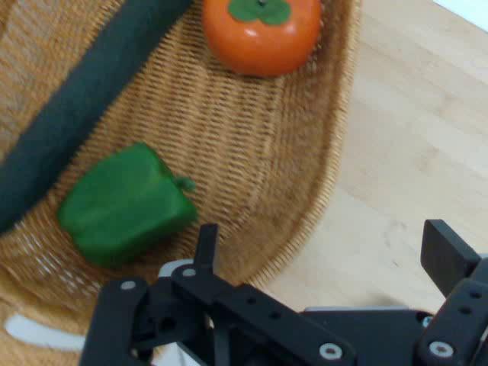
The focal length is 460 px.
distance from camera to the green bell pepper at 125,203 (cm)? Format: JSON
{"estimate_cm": 28.7}
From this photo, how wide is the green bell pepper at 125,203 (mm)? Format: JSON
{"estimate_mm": 76}
